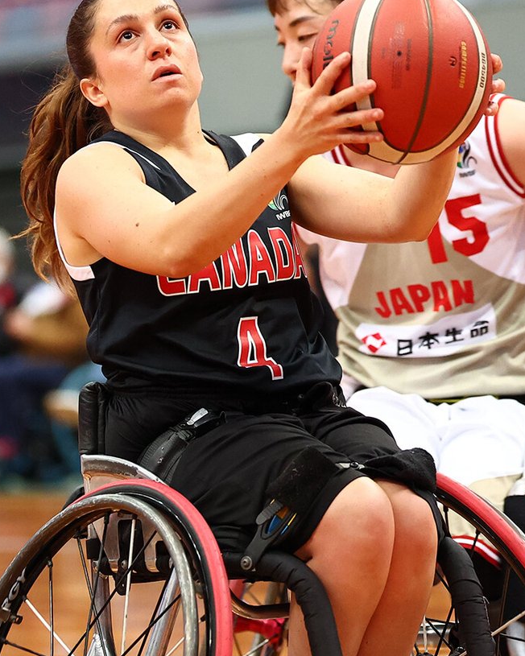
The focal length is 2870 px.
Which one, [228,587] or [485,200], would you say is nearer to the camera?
[228,587]

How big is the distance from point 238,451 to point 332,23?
59 cm

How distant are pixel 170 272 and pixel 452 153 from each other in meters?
0.54

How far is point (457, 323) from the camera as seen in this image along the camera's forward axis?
5.52m

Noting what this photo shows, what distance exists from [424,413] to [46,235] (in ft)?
3.14

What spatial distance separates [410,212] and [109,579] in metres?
0.73

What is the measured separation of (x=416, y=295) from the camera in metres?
5.57

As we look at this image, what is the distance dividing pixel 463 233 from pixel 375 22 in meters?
1.76

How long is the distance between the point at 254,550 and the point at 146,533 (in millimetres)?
272

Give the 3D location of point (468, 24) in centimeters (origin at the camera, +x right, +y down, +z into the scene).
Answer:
(28, -41, 389)

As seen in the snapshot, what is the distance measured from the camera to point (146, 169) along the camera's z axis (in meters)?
4.16

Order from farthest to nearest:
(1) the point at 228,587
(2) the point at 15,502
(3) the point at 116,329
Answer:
1. (2) the point at 15,502
2. (3) the point at 116,329
3. (1) the point at 228,587

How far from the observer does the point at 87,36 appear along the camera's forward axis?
438 centimetres

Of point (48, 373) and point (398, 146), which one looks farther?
point (48, 373)

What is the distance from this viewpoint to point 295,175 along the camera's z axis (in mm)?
4576

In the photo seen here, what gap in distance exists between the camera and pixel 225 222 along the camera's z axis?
145 inches

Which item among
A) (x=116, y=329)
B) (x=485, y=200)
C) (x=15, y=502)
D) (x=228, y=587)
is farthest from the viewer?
(x=15, y=502)

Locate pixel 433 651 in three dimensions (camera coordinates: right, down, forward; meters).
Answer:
(0.27, 0.51, 4.49)

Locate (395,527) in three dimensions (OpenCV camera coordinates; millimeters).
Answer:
(177, 265, 3803)

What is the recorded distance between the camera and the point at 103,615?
409 centimetres

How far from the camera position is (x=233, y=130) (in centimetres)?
2139

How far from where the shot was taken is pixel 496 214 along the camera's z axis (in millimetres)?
5482

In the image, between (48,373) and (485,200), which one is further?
(48,373)
